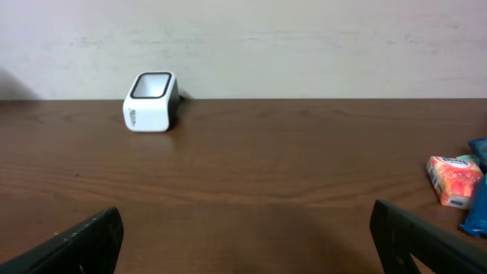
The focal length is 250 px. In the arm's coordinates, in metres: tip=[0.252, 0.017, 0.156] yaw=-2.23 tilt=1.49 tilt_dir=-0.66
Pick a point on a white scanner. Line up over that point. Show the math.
White scanner: at (151, 102)
Going straight down, the gripper lands: below the picture
Offset right in the picture ≈ -0.172 m
Offset up in the picture ≈ 0.361 m
Picture right, in the arm's axes = (cos(yaw), sin(yaw)) = (cos(-2.23), sin(-2.23)) = (-0.612, -0.790)
Picture up, in the arm's axes = (-sin(yaw), cos(yaw)) = (0.790, -0.612)
Move = offset right × picture right + offset up × picture up = -0.172 × (-0.612, -0.790) + 0.361 × (0.790, -0.612) = (0.390, -0.085) m
Goal = tip + move = (0.252, 0.017) + (0.390, -0.085) = (0.642, -0.068) m
Distance to move = √(0.390² + (-0.085)²) = 0.399 m
Lined up to begin with (within 0.02 m)? 0.399 ≥ 0.02, so no
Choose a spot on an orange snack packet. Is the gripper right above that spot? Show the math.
Orange snack packet: at (454, 180)
Going straight down, the gripper lands: below the picture
Offset right in the picture ≈ 0.256 m
Offset up in the picture ≈ 0.172 m
Picture right, in the arm's axes = (cos(yaw), sin(yaw)) = (cos(-2.23), sin(-2.23)) = (-0.612, -0.790)
Picture up, in the arm's axes = (-sin(yaw), cos(yaw)) = (0.790, -0.612)
Move = offset right × picture right + offset up × picture up = 0.256 × (-0.612, -0.790) + 0.172 × (0.790, -0.612) = (-0.021, -0.308) m
Goal = tip + move = (0.252, 0.017) + (-0.021, -0.308) = (0.231, -0.291) m
Distance to move = √((-0.021)² + (-0.308)²) = 0.309 m
Lined up (within 0.02 m)? 0.309 ≥ 0.02, so no
